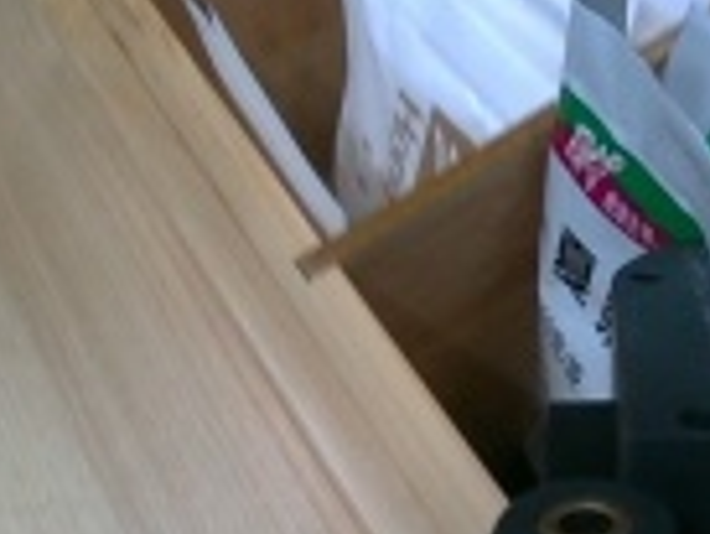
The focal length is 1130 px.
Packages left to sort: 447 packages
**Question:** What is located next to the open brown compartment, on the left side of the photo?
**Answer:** A pale wooden surface is next to the compartment.

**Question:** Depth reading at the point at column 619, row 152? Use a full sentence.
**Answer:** From where the picture was taken, the point at column 619, row 152 is about 3.7 inches away.

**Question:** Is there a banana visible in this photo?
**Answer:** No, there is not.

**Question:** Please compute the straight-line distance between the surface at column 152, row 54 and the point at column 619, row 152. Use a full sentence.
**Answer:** In the real scene, the surface at column 152, row 54 and the point at column 619, row 152 are separated by 2.7 inches, point to point.

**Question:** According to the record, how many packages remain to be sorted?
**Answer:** 447 packages.

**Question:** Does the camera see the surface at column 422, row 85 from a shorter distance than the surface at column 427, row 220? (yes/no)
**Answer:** no

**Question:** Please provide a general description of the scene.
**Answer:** The photo shows a pale wooden surface beside an open brown compartment with a thin divider. White packages stand in the compartment, including one with green and dark red bands near its top. Part of a dark gripper is visible at the lower right, and the picture is rather blurry.

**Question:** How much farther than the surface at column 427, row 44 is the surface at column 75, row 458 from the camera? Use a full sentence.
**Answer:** Relative to the surface at column 427, row 44, the surface at column 75, row 458 is further back by 2.4 inches.

